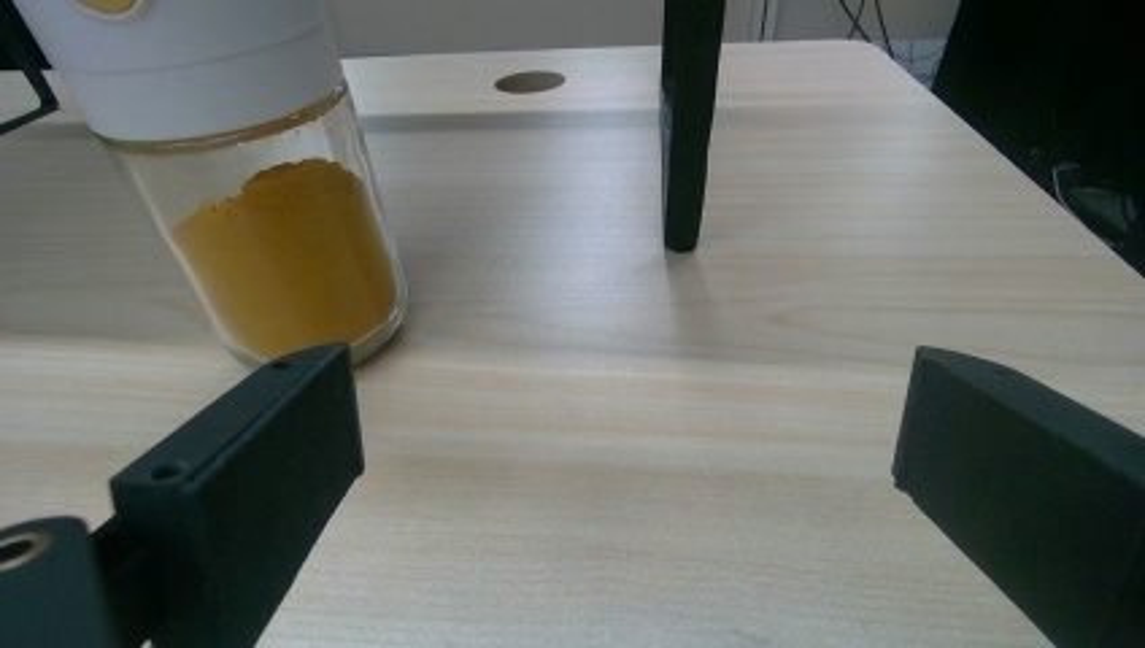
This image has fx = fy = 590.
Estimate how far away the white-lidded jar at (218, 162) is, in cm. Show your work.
Physical size ≈ 5.7 cm
Endpoints: (148, 206), (346, 84)
Apparent size = √((346 − 148)² + (206 − 84)²) = 233 px
Distance = focal length × physical size / apparent size = 590 × 5.7 / 233 = 14.4 cm
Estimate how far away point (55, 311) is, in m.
0.219
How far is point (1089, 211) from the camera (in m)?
1.025
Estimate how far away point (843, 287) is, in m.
0.205
